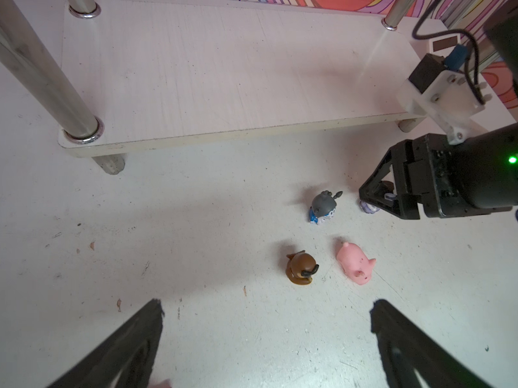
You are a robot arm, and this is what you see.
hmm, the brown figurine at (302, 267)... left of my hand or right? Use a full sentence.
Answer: Relative to the end effector, the brown figurine at (302, 267) falls on the right.
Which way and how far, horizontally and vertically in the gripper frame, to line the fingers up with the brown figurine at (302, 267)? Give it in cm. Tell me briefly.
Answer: Go 3.7 cm right and 7.6 cm down.
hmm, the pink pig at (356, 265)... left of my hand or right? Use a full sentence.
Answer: Relative to the end effector, the pink pig at (356, 265) falls on the right.
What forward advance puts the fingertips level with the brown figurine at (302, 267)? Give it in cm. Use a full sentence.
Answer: The fingertips would draw even with the brown figurine at (302, 267) after a forward move of 10.1 cm.
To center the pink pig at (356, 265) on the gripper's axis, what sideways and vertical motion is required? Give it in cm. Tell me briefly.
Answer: The gripper should go 10.4 cm right and 9.8 cm down.
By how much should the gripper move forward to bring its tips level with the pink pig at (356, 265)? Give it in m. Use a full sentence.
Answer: The remaining forward travel before the fingers are even with the pink pig at (356, 265) is 0.125 m.
